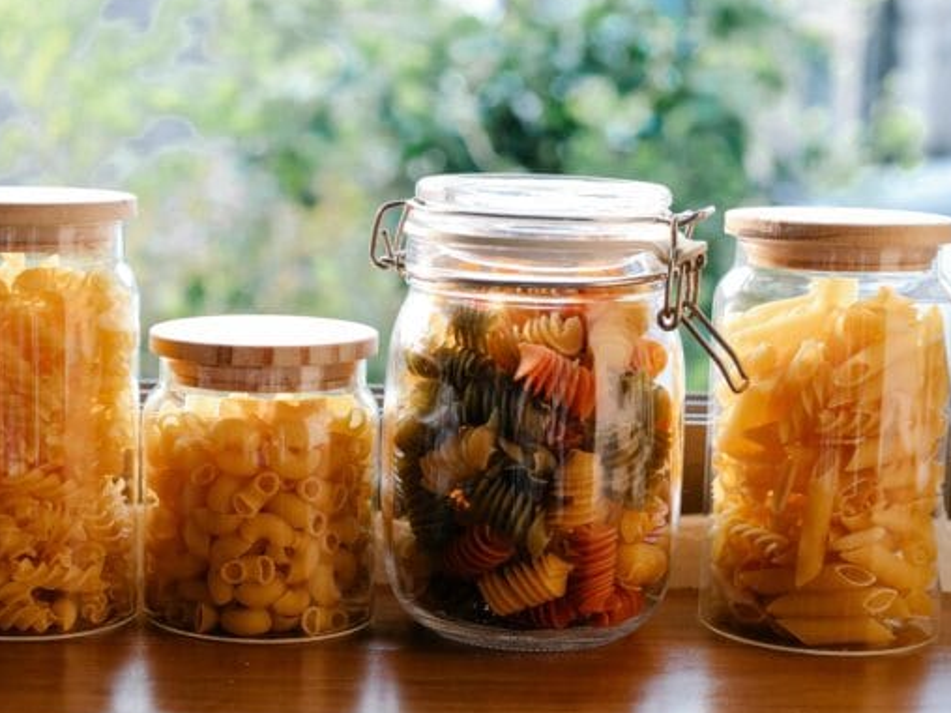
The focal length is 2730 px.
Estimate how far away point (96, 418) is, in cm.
109.4
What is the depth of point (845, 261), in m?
1.08
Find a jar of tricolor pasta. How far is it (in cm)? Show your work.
Location: (536, 403)
Opposite edges: (525, 646), (547, 178)
Span in pixels = √((547 - 525)² + (646 - 178)²) = 469 px
Actual span ≈ 18.3 cm
Depth = focal length × actual span / span in pixels = 2730 × 18.3 / 469 = 106.5 cm
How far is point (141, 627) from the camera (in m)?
1.13
